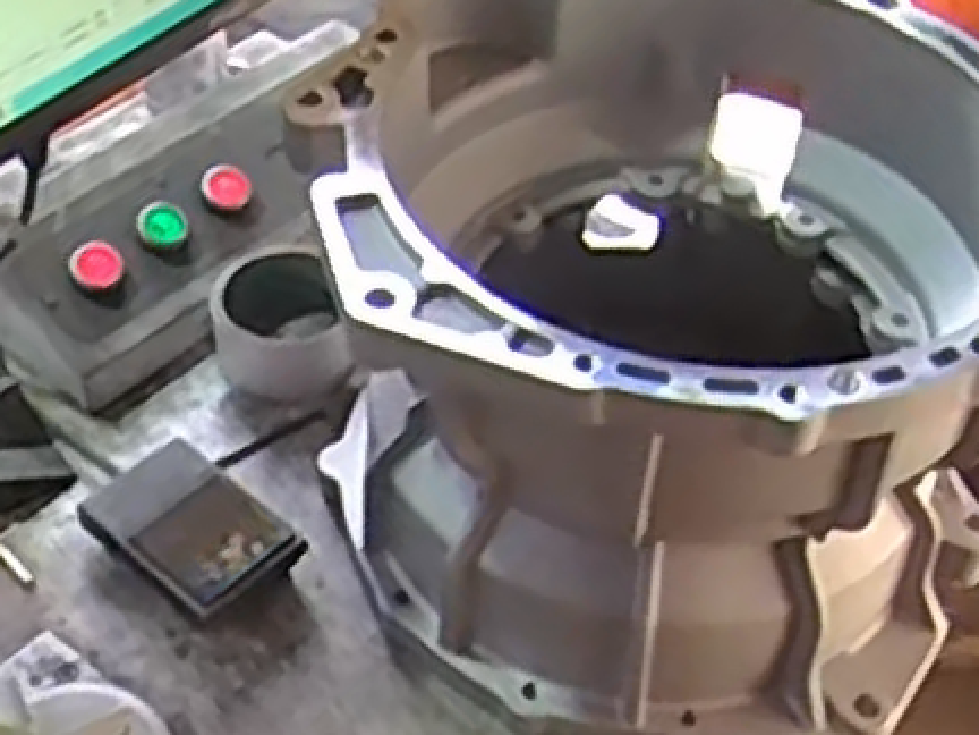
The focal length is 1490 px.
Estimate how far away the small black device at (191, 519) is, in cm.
75.8
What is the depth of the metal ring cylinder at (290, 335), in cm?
86.8
